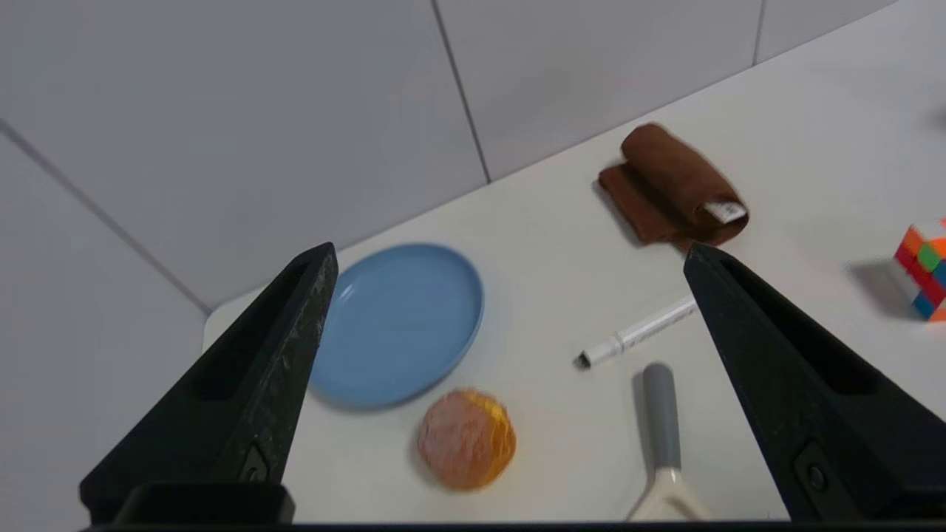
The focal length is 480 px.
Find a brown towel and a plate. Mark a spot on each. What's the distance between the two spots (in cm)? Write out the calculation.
Brown towel: pixel (661, 187), depth ≈ 49.1 cm
Plate: pixel (405, 311), depth ≈ 51.2 cm
Offset in the image plane ≈ 29.8 cm
Depth offset = 51.2 − 49.1 = 2.1 cm
Distance = √(offset in the image plane² + depth offset²) = √(29.8² + 2.1²) = 29.9 cm
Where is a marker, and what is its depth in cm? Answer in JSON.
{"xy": [625, 338], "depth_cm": 40.4}
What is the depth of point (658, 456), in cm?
33.7
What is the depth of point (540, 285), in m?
0.490
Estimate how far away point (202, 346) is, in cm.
57.9
